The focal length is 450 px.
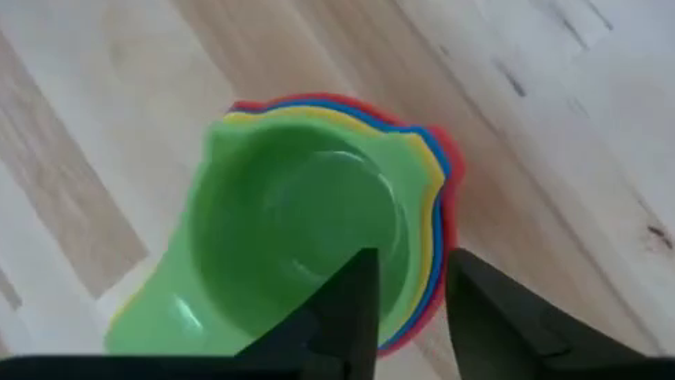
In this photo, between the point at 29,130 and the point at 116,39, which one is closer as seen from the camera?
the point at 116,39

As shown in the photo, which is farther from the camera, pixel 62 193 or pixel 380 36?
pixel 62 193

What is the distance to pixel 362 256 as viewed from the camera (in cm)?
9.8

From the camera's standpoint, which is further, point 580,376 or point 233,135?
point 233,135

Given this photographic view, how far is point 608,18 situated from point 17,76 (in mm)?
280

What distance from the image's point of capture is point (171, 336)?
5.72 inches

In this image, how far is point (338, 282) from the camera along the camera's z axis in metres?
0.084

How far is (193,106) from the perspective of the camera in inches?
8.29

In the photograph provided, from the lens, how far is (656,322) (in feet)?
0.504

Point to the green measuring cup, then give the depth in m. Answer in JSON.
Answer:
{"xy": [298, 240], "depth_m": 0.154}

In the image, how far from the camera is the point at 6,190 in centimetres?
25.6

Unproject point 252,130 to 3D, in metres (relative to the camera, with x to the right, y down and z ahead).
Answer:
(-0.024, -0.017, 0.130)

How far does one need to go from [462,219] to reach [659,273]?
0.073 metres

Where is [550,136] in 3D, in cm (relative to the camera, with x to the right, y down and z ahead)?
(8.0, -2.0, 16.1)

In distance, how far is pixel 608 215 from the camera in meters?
0.156

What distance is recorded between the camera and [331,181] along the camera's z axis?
5.85 inches

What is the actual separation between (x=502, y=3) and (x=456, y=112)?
0.141ft

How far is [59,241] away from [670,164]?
285 millimetres
